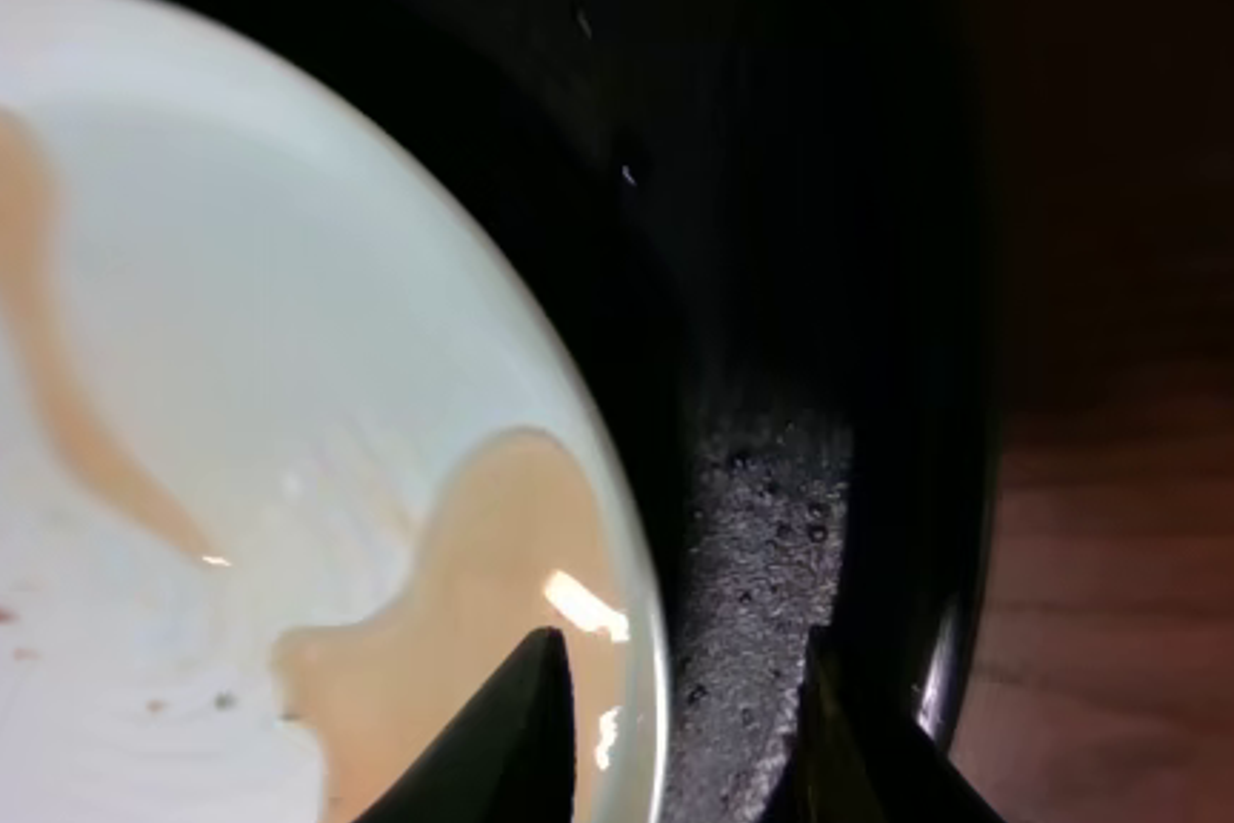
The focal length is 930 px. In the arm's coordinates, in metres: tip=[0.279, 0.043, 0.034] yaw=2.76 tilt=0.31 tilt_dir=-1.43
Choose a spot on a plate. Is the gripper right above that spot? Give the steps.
Plate: pixel (38, 601)
Where the gripper would land: (722, 559)
Gap right in the picture ≈ -0.118 m
Gap up in the picture ≈ -0.016 m
Picture right, in the arm's axes = (cos(yaw), sin(yaw)) = (cos(2.76), sin(2.76)) = (-0.928, 0.372)
Picture up, in the arm's axes = (-sin(yaw), cos(yaw)) = (-0.372, -0.928)
Move = gap right × picture right + gap up × picture up = -0.118 × (-0.928, 0.372) + (-0.016) × (-0.372, -0.928) = (0.115, -0.029) m
Goal = tip + move = (0.279, 0.043) + (0.115, -0.029) = (0.394, 0.014) m
Length of the move = √(0.115² + (-0.029)²) = 0.119 m
Lined up (within 0.02 m)? 0.119 ≥ 0.02, so no
